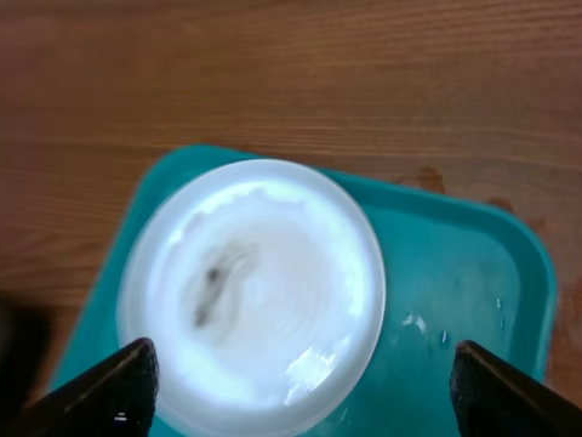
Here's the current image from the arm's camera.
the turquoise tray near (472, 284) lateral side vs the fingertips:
Right.
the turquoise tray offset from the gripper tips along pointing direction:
13 cm.
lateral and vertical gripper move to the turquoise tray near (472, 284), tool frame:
Right by 10 cm, then down by 7 cm.
